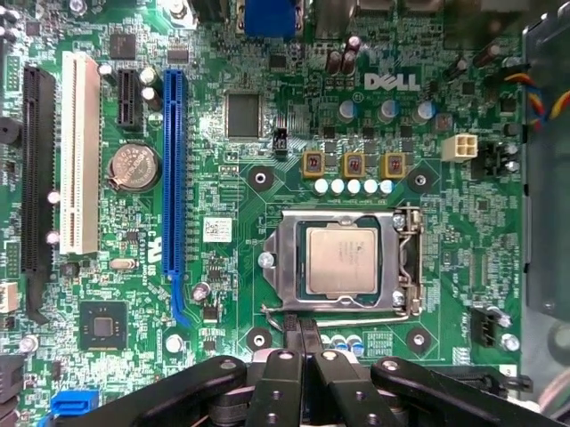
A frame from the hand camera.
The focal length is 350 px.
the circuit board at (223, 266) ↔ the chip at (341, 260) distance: 5.4 cm
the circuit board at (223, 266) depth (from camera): 16.4 cm
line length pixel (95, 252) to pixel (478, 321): 18.0 cm
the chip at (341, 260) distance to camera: 16.0 cm
